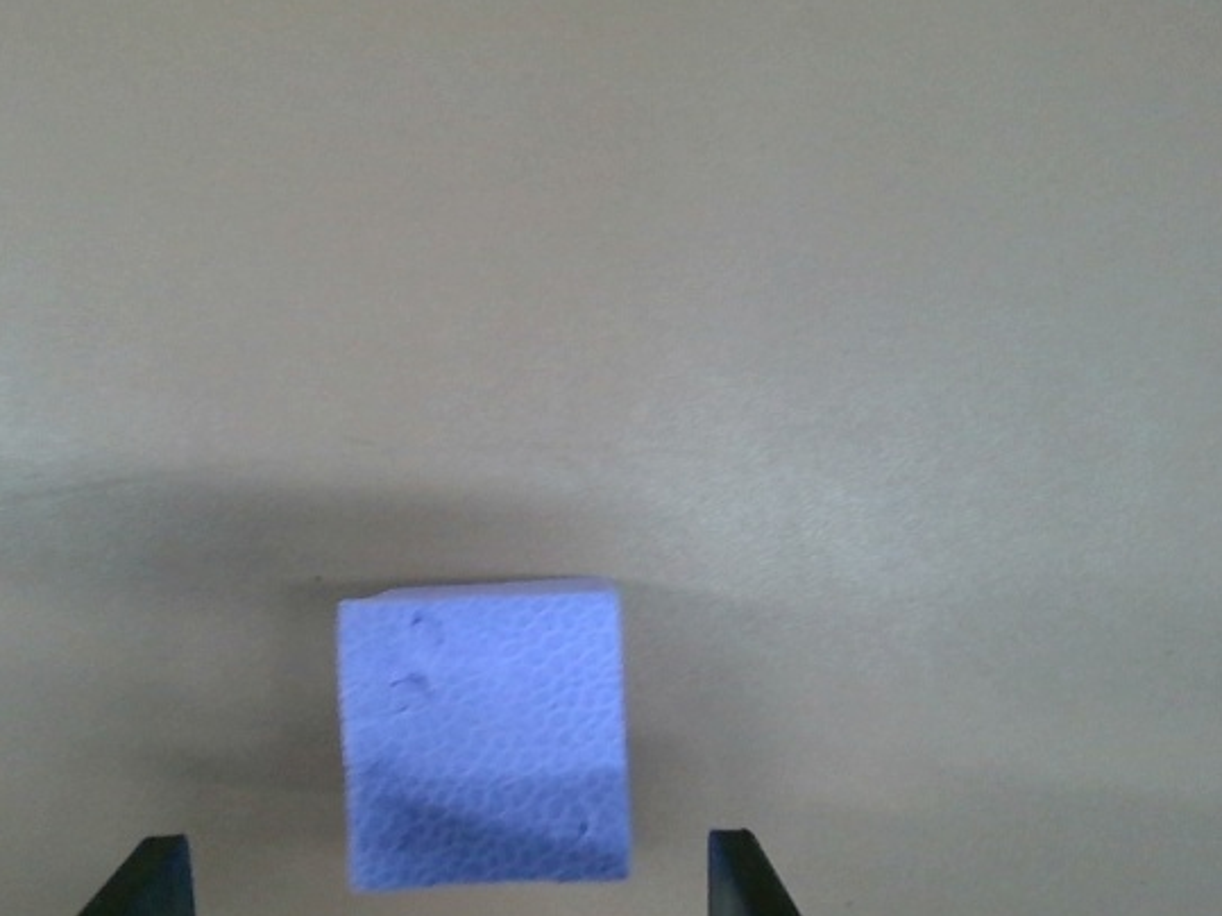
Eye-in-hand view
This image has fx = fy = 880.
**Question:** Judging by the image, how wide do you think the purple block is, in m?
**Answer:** ~0.059m.

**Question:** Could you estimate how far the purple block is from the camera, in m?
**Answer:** ~0.181m.

